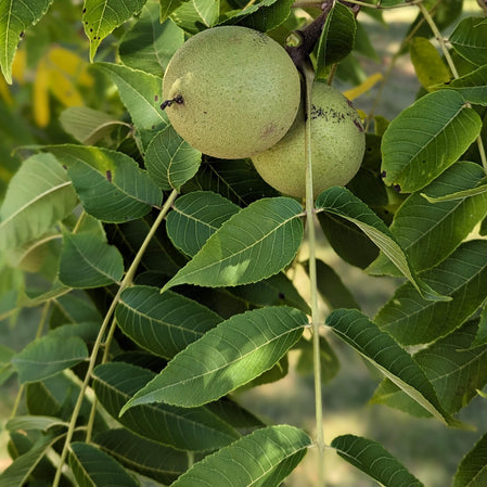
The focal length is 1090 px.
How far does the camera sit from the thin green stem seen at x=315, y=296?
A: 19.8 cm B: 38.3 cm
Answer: B: 38.3 cm
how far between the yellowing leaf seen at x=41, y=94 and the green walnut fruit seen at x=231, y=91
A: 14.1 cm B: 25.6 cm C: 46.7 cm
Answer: C: 46.7 cm
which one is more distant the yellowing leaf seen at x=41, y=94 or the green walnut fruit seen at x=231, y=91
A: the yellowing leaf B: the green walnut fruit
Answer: A: the yellowing leaf
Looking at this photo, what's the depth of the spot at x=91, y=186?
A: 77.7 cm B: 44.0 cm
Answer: B: 44.0 cm
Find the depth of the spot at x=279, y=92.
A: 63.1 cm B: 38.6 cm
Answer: B: 38.6 cm
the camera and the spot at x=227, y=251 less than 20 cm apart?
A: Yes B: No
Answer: B: No
